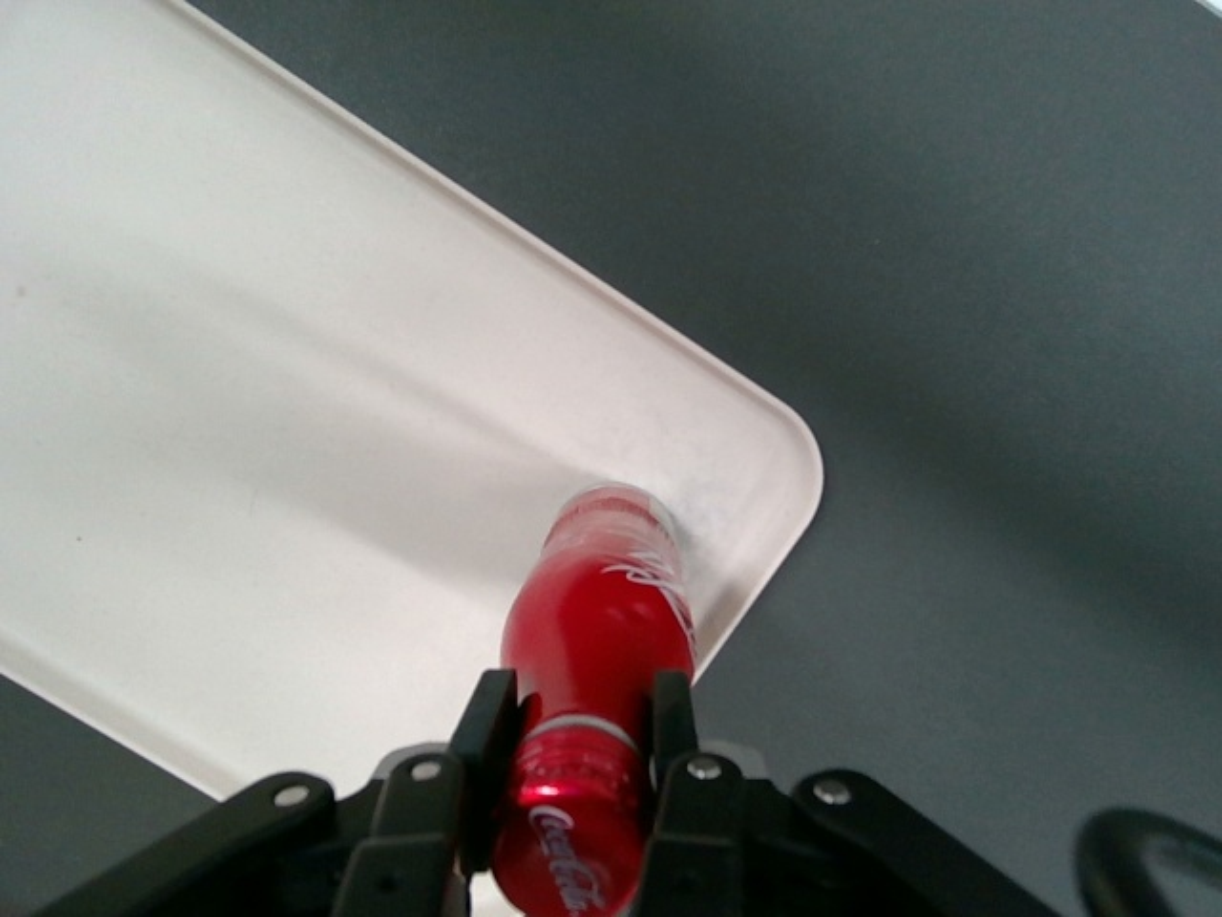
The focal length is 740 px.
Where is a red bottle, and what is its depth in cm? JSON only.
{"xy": [600, 619], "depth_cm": 16.7}
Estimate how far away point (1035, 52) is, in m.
0.274
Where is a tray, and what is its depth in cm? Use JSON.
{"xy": [312, 396], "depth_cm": 29.2}
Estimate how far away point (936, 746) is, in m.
0.315
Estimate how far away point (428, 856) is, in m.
0.092
